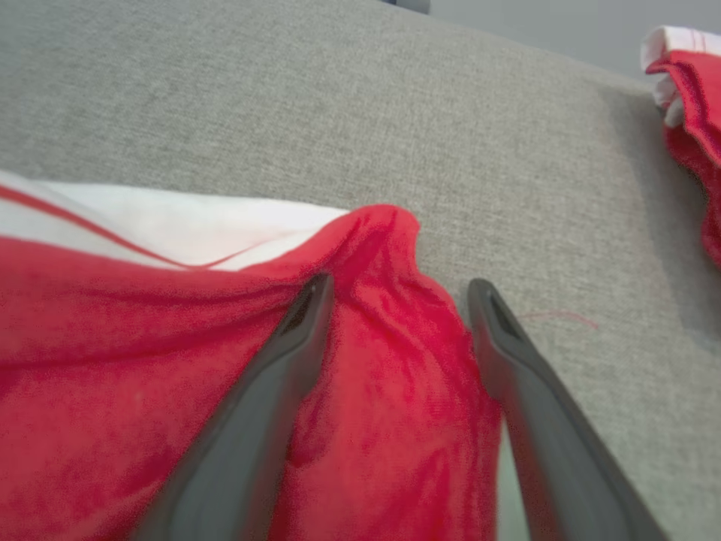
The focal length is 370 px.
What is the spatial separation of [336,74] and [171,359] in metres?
0.113

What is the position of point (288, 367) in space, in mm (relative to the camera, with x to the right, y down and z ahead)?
(-15, 20, 77)

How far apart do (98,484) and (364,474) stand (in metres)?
0.053

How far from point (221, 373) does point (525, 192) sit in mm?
107

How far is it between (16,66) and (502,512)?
0.194 m

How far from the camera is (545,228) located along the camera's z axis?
0.113 metres

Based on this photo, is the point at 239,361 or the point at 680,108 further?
the point at 680,108

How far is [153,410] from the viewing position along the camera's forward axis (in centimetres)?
8.3

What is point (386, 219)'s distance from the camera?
0.103 metres

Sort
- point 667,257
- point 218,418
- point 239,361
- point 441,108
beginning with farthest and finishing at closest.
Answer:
point 441,108 > point 667,257 > point 239,361 > point 218,418

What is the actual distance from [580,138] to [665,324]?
0.261 feet

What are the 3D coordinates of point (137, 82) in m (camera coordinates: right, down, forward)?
(-0.073, -0.062, 0.126)

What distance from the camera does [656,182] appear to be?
0.129 meters

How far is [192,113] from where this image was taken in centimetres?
12.2

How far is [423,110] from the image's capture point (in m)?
0.135

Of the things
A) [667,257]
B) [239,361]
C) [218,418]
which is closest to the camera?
[218,418]

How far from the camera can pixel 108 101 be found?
12.1 cm

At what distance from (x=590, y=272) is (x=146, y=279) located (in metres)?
0.123

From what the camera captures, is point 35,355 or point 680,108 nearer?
point 35,355

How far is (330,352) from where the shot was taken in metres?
0.091

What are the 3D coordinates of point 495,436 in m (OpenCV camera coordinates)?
(0.031, 0.038, 0.081)

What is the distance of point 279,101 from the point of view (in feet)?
0.420

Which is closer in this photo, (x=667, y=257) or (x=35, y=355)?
(x=35, y=355)
